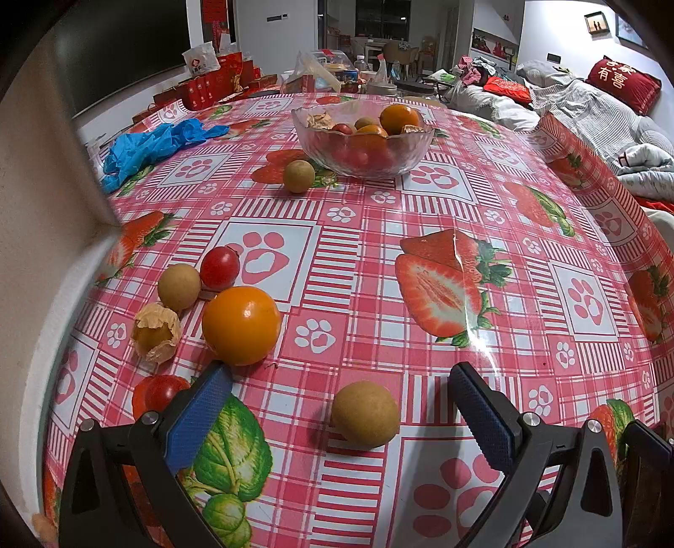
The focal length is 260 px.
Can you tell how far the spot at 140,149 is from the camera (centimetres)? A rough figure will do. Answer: 23 centimetres
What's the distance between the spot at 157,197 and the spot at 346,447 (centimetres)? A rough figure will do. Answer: 27 centimetres
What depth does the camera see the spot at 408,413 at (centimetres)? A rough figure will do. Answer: 10 centimetres
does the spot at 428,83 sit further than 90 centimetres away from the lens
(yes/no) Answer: Yes
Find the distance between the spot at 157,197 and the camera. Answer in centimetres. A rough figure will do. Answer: 21 centimetres
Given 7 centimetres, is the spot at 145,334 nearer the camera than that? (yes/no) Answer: No
